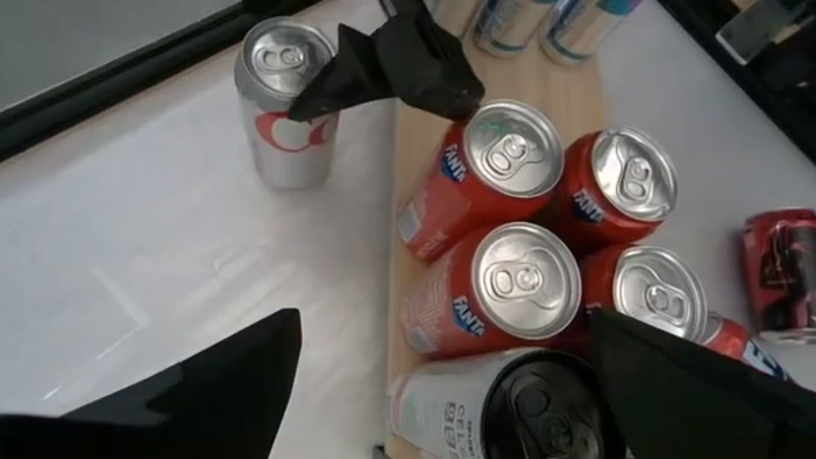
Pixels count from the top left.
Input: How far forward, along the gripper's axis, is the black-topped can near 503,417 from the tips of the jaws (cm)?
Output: Roughly 2.3 cm ahead of the tips.
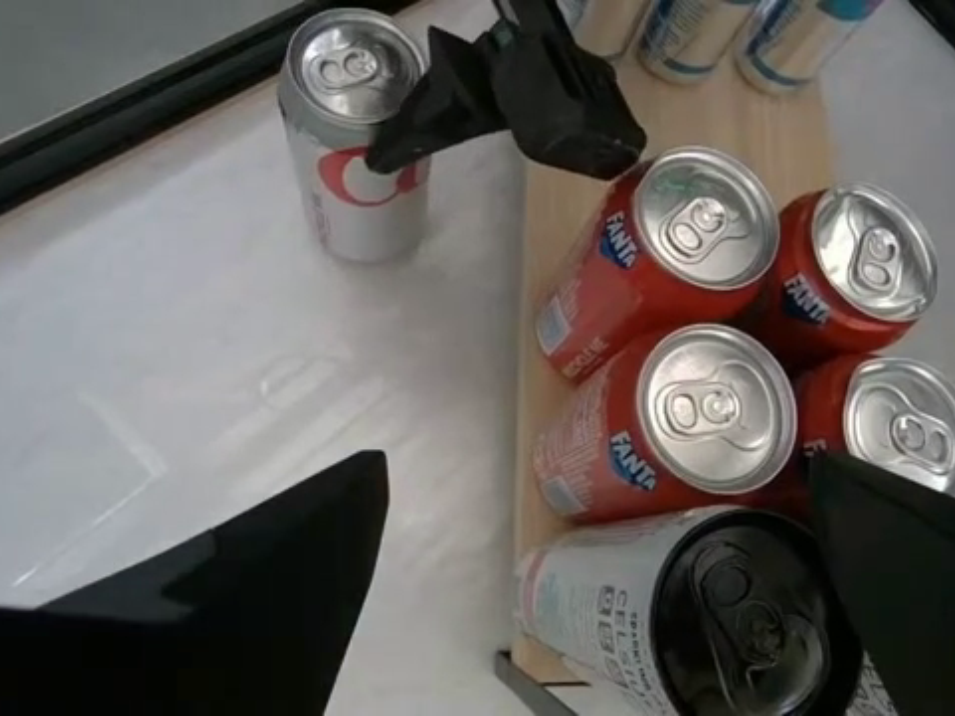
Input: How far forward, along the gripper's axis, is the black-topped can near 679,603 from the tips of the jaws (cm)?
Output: Roughly 2.3 cm ahead of the tips.
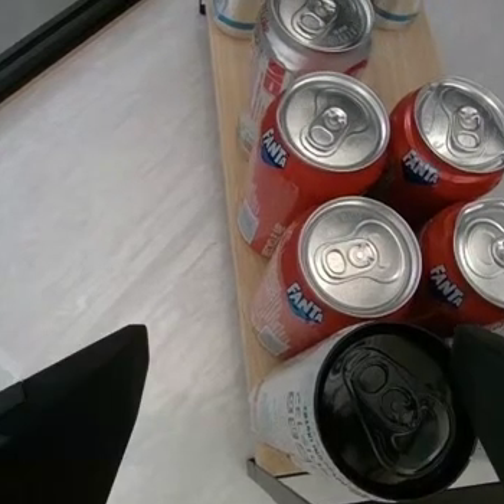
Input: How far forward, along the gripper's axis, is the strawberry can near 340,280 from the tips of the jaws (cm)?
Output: Roughly 8.2 cm ahead of the tips.
